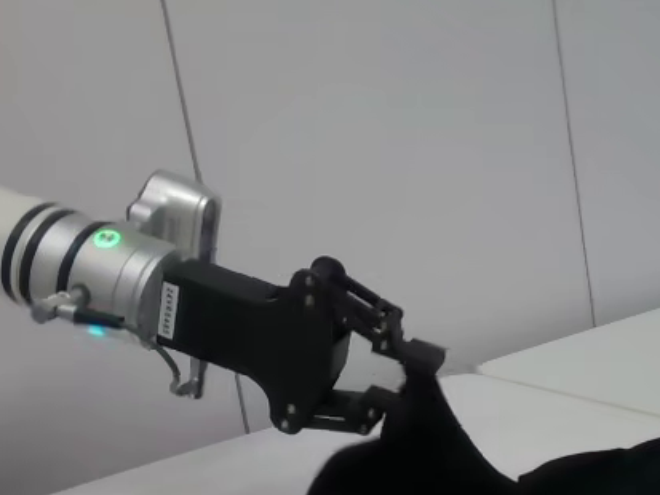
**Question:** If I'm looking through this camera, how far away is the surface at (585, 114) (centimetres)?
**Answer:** 101.9

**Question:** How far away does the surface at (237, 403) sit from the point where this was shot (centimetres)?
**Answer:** 89.4

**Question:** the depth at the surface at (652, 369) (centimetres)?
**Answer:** 81.5

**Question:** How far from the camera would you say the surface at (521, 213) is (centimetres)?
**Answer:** 99.9

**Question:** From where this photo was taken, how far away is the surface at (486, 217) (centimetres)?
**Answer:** 98.5

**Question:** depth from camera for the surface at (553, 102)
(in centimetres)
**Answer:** 100.4

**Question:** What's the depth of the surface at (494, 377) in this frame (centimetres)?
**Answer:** 88.5

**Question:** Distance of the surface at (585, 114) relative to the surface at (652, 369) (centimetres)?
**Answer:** 32.0

